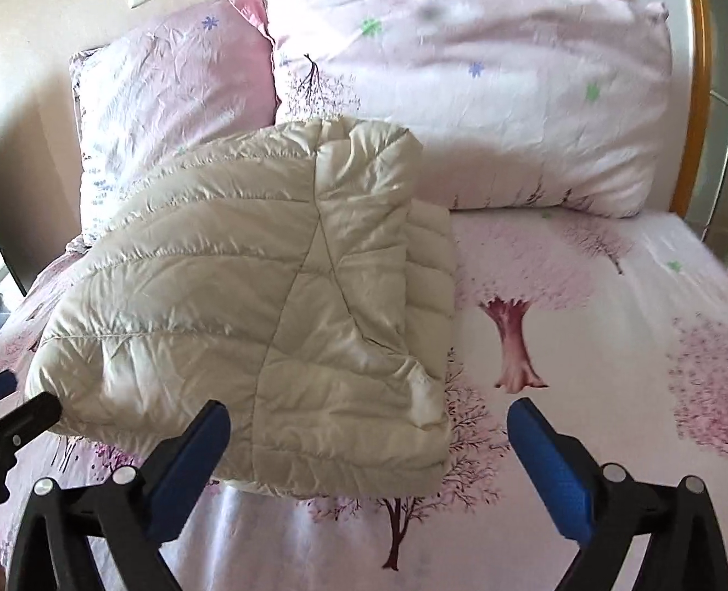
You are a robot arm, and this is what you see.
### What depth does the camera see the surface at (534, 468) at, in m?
0.082m.

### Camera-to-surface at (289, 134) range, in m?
0.225m.

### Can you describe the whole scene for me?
A folded, quilted beige item that looks like a padded jacket lies on a bed. The sheet and two pillows are pale pink and white, printed with pink trees and small colored shapes. Black gripper fingers with blue pads reach in from the bottom of the view.

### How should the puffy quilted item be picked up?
Grip a thick folded edge gently and lift slowly so it doesn't unfold.

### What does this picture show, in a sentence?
It shows a folded beige padded garment or cover on a bed with tree-patterned bedding, seen from behind a gripper with blue pads.

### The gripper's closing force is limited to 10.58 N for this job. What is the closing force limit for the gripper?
The closing force limit is 10.58 N.

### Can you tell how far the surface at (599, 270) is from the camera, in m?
0.284m.

